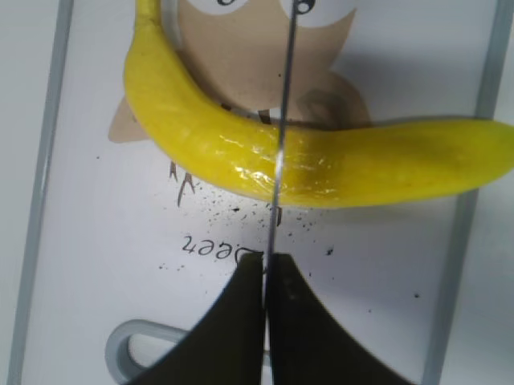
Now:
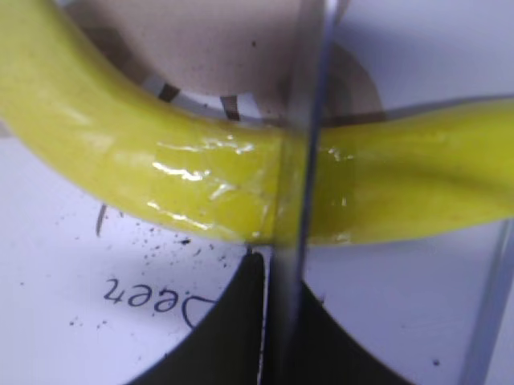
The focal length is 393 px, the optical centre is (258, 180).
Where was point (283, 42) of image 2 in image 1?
[299, 73]
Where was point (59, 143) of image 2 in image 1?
[161, 141]
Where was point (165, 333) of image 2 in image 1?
[223, 274]
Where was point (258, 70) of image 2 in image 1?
[283, 92]
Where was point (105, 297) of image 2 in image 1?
[183, 248]
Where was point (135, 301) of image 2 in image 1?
[203, 251]
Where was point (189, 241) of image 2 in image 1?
[239, 209]
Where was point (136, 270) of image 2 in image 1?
[203, 230]
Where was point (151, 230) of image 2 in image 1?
[213, 202]
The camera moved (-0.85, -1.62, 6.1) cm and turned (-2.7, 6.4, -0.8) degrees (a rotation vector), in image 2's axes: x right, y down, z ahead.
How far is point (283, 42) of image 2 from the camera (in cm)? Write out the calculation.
In image 1: (299, 73)
Lens distortion: small
With the camera's turn undone = (299, 73) rotated by (2.7, -6.4, 0.8) degrees = (257, 54)
Parallax in x = 257 - 283 = -26 px
Pixels from centre = 257 - 258 = -1 px
Depth = (focal length * move right - pixels from centre * move ahead) / parallax = (393 * (-0.85) - (-1) * 6.1) / (-26) = (-334.05 - (-6.1)) / (-26) = -327.95 / (-26) = 12.6 cm
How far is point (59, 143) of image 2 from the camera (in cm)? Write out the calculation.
In image 1: (161, 141)
Lens distortion: small
With the camera's turn undone = (161, 141) rotated by (2.7, -6.4, 0.8) degrees = (113, 119)
Parallax in x = 113 - 59 = 54 px
Pixels from centre = 113 - 258 = -145 px
Depth = (focal length * move right - pixels from centre * move ahead) / parallax = (393 * (-0.85) - (-145) * 6.1) / 54 = (-334.05 - (-884.5)) / 54 = 550.45 / 54 = 10.2 cm
